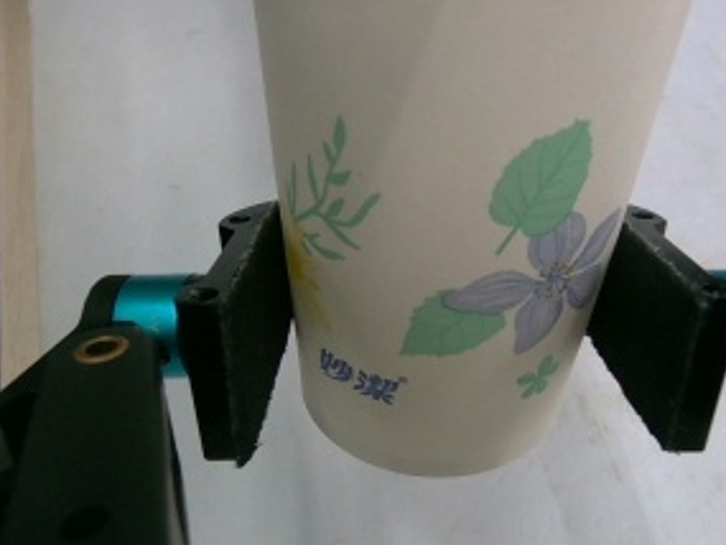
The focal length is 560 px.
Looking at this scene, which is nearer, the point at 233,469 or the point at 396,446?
the point at 396,446

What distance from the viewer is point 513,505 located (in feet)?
0.548

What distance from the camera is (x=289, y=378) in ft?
0.579

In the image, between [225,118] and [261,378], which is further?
[225,118]

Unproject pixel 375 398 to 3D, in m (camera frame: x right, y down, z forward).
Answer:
(0.002, 0.021, 0.092)

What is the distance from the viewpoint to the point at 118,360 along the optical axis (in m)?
0.068

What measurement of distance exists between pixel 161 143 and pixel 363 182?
0.158 m

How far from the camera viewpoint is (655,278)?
81mm

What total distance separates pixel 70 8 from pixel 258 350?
8.37 inches

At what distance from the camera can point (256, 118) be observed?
21.8 centimetres

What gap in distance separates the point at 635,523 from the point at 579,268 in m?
0.129

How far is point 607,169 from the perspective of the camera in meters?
0.073

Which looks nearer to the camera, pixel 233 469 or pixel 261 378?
pixel 261 378

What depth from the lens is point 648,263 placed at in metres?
0.083

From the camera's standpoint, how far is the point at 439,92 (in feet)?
0.209

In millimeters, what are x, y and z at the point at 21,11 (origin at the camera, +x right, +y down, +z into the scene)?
(-137, -105, 229)

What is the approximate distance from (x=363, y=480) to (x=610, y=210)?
0.118 meters

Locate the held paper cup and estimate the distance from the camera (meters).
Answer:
(464,222), 0.072 meters
